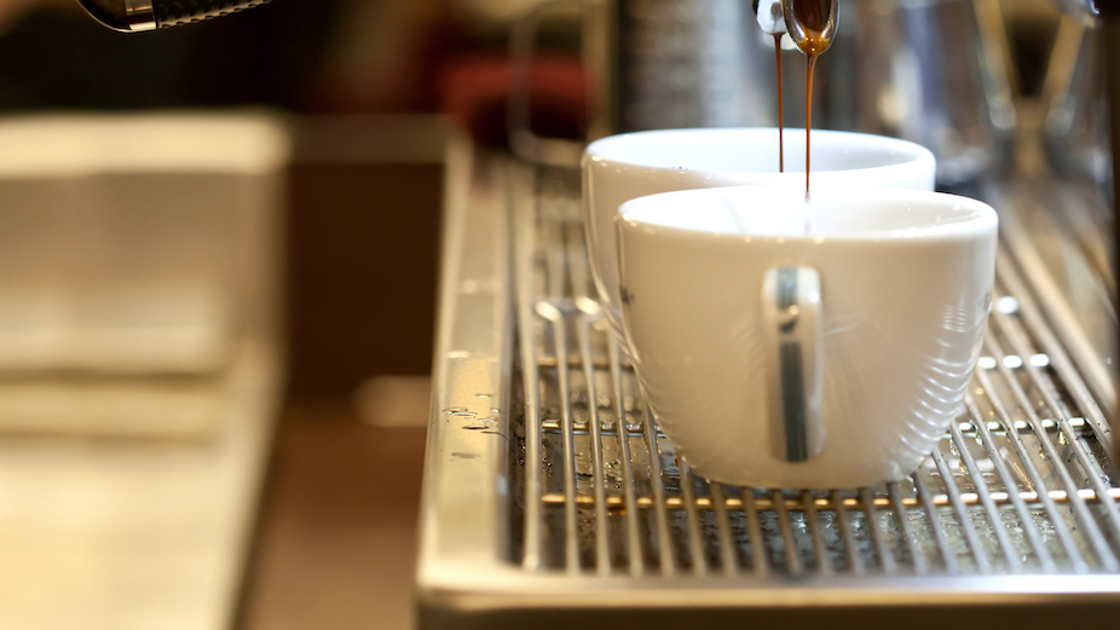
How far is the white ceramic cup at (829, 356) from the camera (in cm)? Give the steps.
Edge pixels: (619, 301), (991, 301)
Actual size ≈ 7.9 cm
Size in pixels = 991 - 619 = 372 px
Focal length ≈ 3300 px
Depth = focal length × actual size / size in pixels = 3300 × 7.9 / 372 = 70.1 cm
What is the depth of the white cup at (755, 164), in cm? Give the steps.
Edge pixels: (602, 303), (932, 152)
Actual size ≈ 8.8 cm
Size in pixels = √((932 - 602)² + (303 - 152)²) = 363 px
Depth = focal length × actual size / size in pixels = 3300 × 8.8 / 363 = 80.0 cm
